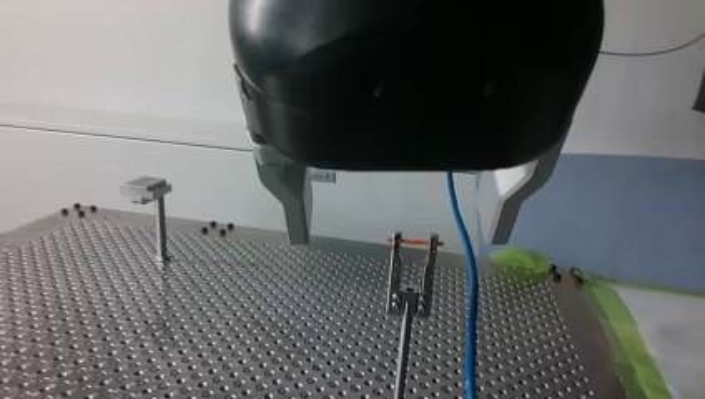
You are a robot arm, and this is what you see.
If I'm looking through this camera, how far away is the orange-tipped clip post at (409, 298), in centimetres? 36.4 cm.
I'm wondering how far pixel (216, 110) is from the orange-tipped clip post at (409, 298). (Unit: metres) About 1.275 m, straight-line.
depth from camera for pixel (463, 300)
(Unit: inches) About 24.6 in from the camera.
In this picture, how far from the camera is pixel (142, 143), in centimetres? Estimated at 130.5 cm.
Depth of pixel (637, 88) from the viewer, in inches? Depth: 49.1 in.
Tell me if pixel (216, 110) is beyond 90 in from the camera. No.
